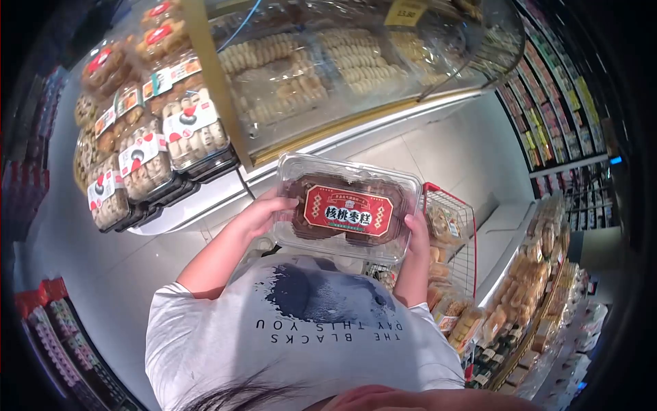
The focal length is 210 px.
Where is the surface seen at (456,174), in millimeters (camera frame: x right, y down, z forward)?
(1238, -263, 1645)

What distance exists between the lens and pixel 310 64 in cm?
63.6

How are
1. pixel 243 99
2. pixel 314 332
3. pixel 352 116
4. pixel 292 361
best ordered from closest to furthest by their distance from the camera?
1. pixel 292 361
2. pixel 314 332
3. pixel 243 99
4. pixel 352 116

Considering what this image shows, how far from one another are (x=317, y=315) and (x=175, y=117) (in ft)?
1.60

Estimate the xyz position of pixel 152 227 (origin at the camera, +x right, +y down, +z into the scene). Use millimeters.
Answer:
(-613, 89, 576)

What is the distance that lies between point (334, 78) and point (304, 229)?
1.880 ft

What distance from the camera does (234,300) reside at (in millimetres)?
227

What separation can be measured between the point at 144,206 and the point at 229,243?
392 mm

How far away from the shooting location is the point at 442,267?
0.82 m

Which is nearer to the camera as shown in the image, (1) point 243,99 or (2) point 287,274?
(2) point 287,274

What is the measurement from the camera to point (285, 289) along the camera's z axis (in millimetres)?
255

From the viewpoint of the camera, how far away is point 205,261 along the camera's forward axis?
312mm

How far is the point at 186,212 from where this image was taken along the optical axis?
61.5 cm

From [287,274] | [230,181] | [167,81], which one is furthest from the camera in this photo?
[230,181]

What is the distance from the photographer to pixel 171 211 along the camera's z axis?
59.5 cm

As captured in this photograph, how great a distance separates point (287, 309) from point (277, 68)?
797 millimetres

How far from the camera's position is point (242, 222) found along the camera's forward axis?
1.055ft

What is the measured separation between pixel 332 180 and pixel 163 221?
0.64 meters

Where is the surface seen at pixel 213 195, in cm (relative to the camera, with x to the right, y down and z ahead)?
(-36.2, -2.3, 63.9)

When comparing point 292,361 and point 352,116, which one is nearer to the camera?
point 292,361

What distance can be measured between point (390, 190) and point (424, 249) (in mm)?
127

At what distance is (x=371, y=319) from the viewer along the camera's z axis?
9.41 inches

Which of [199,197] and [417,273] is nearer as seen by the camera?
[417,273]
